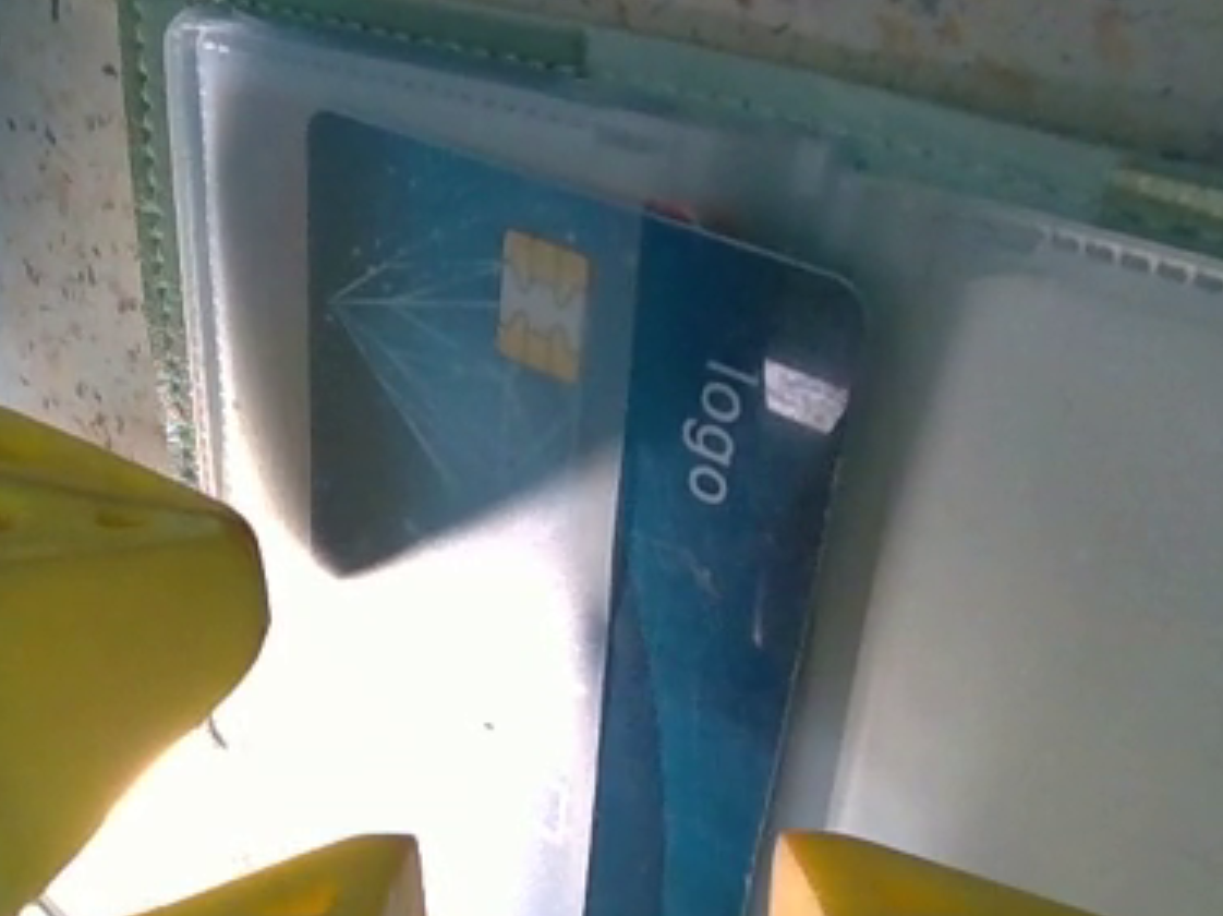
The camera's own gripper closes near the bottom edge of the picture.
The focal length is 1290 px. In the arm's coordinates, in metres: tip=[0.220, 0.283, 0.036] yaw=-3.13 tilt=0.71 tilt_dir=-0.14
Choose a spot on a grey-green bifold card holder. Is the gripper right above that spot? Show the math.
Grey-green bifold card holder: at (1208, 619)
Spot straight below the gripper: (732, 783)
Offset right in the picture ~ 0.032 m
Offset up in the picture ~ 0.025 m
Picture right, in the arm's axes = (cos(yaw), sin(yaw)) = (cos(-3.13), sin(-3.13)) = (-1.000, -0.012)
Picture up, in the arm's axes = (-sin(yaw), cos(yaw)) = (0.012, -1.000)
Move = offset right * picture right + offset up * picture up = 0.032 * (-1.000, -0.012) + 0.025 * (0.012, -1.000) = (-0.032, -0.025) m
New position = tip + move = (0.220, 0.283) + (-0.032, -0.025) = (0.188, 0.258) m
Length of the move = sqrt((-0.032)**2 + (-0.025)**2) = 0.041 m
Lined up (within 0.02 m)? 0.041 >= 0.02, so no
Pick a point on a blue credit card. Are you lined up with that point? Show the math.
Blue credit card: at (511, 325)
Spot straight below the gripper: (732, 783)
Offset right in the picture ~ -0.023 m
Offset up in the picture ~ 0.035 m
Picture right, in the arm's axes = (cos(yaw), sin(yaw)) = (cos(-3.13), sin(-3.13)) = (-1.000, -0.012)
Picture up, in the arm's axes = (-sin(yaw), cos(yaw)) = (0.012, -1.000)
Move = offset right * picture right + offset up * picture up = -0.023 * (-1.000, -0.012) + 0.035 * (0.012, -1.000) = (0.023, -0.035) m
New position = tip + move = (0.220, 0.283) + (0.023, -0.035) = (0.243, 0.248) m
Length of the move = sqrt(0.023**2 + (-0.035)**2) = 0.042 m
Lined up (within 0.02 m)? 0.042 >= 0.02, so no
